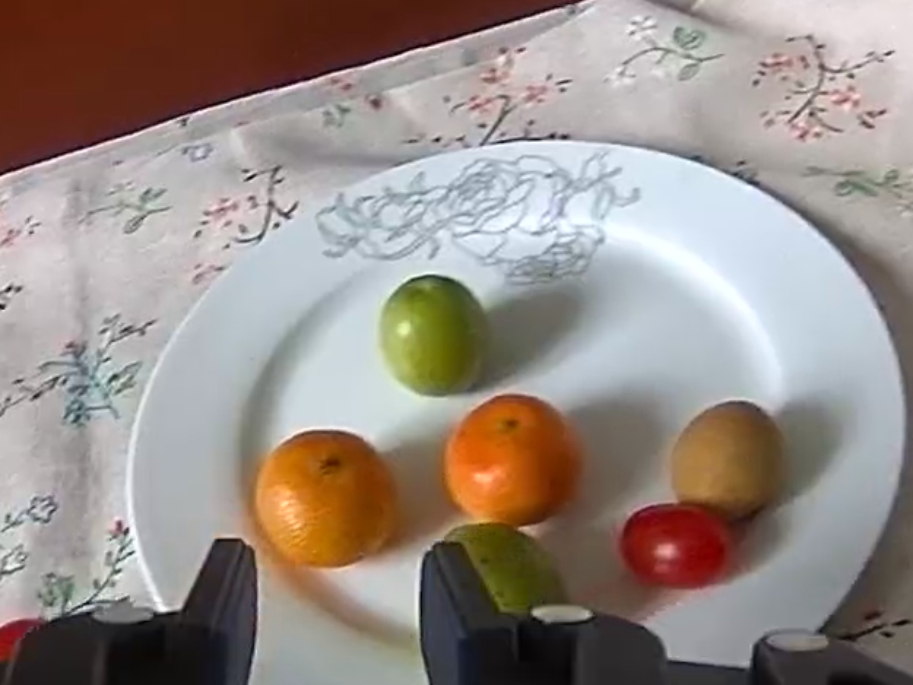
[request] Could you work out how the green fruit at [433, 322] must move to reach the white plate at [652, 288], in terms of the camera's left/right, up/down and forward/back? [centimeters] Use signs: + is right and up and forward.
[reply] (6.6, 0.9, 2.2)
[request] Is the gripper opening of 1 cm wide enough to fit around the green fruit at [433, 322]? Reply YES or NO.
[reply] NO
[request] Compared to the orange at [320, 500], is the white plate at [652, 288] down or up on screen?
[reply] up
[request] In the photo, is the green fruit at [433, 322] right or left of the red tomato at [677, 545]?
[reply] left
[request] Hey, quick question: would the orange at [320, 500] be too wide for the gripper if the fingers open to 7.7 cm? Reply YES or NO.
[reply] NO
